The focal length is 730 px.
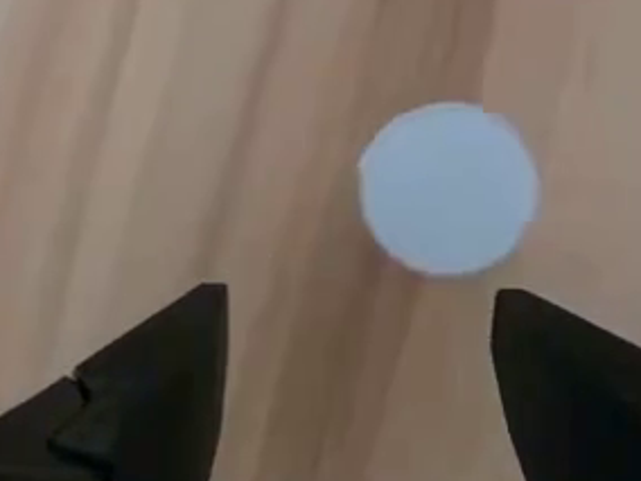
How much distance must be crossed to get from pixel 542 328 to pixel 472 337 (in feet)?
0.262

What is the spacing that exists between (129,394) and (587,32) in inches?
5.66

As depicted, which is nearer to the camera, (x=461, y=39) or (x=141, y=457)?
(x=141, y=457)

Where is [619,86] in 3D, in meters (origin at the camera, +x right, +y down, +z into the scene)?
(0.070, -0.036, 0.169)

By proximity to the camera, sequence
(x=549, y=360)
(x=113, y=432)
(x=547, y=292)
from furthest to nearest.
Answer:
1. (x=547, y=292)
2. (x=549, y=360)
3. (x=113, y=432)

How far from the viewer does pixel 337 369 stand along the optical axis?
0.172m

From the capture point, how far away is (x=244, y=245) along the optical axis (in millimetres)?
176

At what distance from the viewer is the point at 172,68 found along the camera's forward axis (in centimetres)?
18.0

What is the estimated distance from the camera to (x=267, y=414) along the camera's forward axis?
0.566ft

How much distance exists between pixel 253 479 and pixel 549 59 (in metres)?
0.120

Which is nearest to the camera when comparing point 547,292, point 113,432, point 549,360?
point 113,432

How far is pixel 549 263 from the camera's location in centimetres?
16.8

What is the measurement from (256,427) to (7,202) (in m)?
0.084

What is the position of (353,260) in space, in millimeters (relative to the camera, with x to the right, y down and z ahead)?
(8, 5, 173)

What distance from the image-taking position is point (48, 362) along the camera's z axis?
0.178m

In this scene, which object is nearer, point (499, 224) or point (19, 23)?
point (499, 224)

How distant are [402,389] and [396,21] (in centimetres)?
8.7

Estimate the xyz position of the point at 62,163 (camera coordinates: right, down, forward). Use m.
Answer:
(-0.065, -0.019, 0.181)

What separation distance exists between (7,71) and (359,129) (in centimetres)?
9.2

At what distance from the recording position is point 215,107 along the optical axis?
0.179 m

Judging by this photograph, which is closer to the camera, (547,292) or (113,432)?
(113,432)

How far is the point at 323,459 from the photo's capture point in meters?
0.171

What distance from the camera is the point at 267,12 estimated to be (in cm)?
17.9
